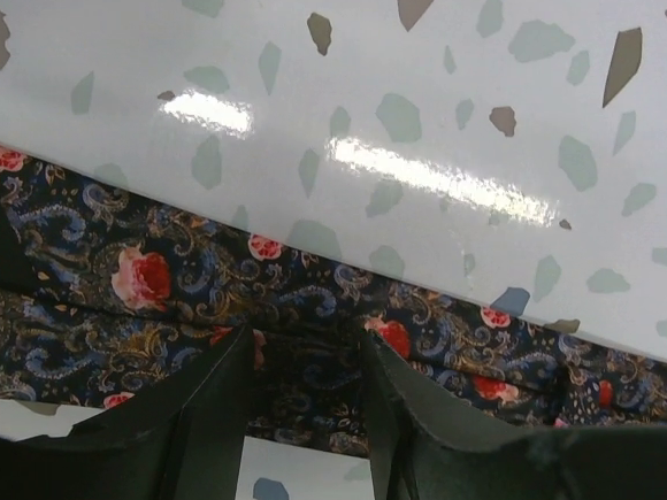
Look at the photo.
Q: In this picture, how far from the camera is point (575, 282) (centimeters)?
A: 16.6
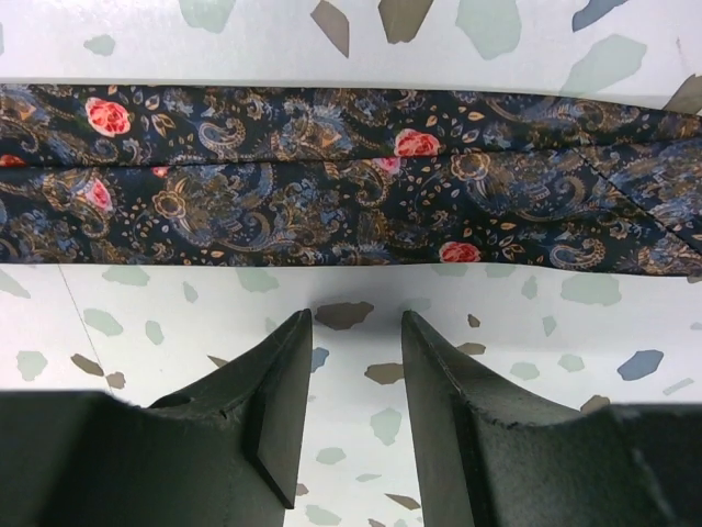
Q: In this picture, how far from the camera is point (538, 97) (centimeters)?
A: 11.1
